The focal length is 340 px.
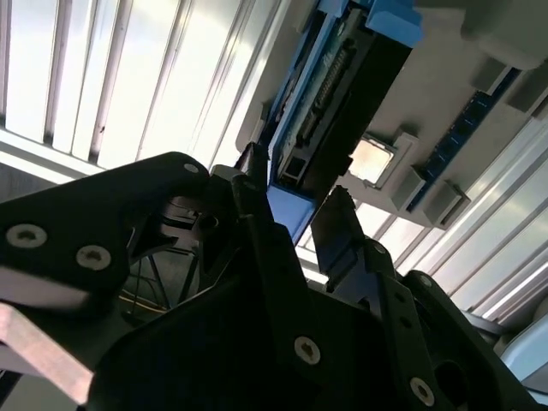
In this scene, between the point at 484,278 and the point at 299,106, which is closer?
the point at 299,106

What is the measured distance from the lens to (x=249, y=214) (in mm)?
97

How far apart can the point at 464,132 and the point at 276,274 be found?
0.241 m

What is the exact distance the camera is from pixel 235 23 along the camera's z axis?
24.8 cm

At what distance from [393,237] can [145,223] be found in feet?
0.977

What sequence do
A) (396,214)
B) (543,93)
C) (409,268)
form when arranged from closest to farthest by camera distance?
(543,93) < (396,214) < (409,268)

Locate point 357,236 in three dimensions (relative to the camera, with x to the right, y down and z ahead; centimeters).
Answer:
(3.1, 1.2, 12.4)

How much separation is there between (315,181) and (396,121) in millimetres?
169

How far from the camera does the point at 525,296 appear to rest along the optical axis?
0.383 meters

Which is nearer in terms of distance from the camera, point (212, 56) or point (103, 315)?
point (103, 315)

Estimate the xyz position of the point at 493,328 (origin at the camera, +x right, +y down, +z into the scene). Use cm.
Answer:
(27.2, 15.3, 41.3)

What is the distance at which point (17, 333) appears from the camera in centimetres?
6.1

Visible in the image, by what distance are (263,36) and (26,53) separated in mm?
186

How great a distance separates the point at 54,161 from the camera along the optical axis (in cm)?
31.0

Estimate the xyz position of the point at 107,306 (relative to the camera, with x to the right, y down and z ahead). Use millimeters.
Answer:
(-31, 19, 64)

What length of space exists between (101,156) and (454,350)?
1.012 feet

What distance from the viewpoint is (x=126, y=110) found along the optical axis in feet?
0.935

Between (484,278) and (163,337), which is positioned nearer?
(163,337)

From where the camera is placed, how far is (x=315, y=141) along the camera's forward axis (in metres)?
0.130

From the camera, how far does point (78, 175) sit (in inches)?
12.50

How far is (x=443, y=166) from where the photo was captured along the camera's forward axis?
10.50 inches

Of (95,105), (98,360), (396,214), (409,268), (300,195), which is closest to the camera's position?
(98,360)

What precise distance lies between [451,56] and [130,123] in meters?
0.260
